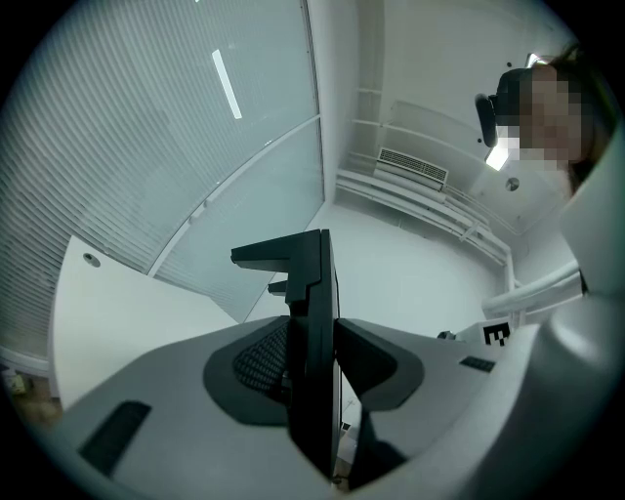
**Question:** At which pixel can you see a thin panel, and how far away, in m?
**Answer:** (314,312), 0.09 meters

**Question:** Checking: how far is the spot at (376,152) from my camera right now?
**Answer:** approx. 1.86 meters

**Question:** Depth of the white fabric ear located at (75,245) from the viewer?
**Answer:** not in frame

